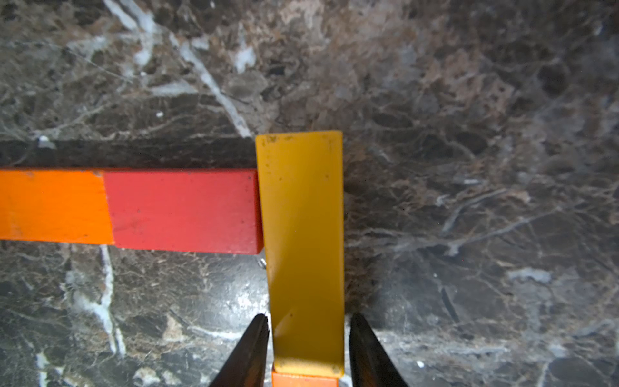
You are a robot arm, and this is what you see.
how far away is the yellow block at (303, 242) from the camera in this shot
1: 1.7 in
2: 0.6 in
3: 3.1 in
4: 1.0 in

3

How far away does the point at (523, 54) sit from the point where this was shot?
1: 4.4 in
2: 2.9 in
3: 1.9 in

2

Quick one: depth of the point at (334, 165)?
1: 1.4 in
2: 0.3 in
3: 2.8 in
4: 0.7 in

3

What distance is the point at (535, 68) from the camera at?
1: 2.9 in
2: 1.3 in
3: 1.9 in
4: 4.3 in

1

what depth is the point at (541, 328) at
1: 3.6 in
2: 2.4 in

1

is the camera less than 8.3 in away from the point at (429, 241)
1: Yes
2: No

1

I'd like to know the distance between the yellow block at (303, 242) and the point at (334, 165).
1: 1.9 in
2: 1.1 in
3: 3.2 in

2

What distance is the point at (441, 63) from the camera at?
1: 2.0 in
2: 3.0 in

2

